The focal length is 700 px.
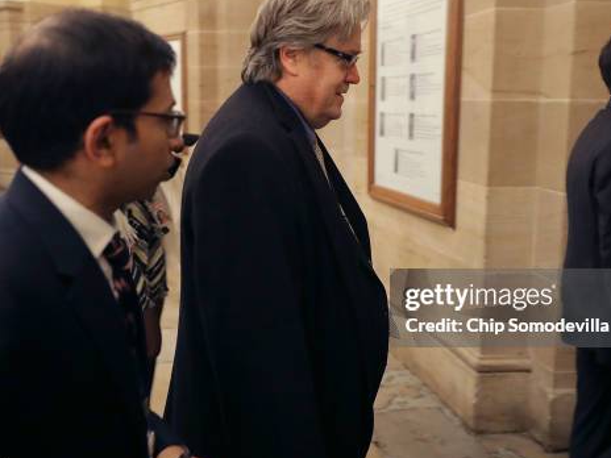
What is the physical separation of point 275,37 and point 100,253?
2.47ft

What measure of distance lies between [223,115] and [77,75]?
1.90 feet

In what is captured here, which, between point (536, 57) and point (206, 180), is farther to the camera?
point (536, 57)

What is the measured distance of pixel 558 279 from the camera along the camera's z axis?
9.54 ft

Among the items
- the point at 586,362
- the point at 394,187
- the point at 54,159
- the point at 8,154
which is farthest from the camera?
the point at 8,154

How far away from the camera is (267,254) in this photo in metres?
1.39

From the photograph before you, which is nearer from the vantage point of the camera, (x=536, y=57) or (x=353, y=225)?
(x=353, y=225)

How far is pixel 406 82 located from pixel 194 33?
9.28 ft

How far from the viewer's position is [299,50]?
161 centimetres

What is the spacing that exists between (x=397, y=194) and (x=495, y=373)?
44.9 inches

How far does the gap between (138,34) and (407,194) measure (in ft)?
9.18

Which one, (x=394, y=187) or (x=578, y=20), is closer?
(x=578, y=20)

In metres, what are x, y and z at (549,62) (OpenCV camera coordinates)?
(1.00, -0.68, 2.84)

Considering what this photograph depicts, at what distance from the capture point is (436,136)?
11.0 feet

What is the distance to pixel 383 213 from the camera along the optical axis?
4.08m

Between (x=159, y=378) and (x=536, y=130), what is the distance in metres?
2.44

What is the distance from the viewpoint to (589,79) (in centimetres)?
270

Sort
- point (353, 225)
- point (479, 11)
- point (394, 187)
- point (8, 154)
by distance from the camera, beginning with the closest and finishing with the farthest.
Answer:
point (353, 225) → point (479, 11) → point (394, 187) → point (8, 154)

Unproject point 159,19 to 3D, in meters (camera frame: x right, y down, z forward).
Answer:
(-1.32, -1.91, 6.38)

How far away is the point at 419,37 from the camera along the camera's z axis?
3471 millimetres

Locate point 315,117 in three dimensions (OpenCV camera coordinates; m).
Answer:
(0.02, -0.26, 1.66)

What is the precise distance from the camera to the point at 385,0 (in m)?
3.85

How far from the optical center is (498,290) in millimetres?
3080
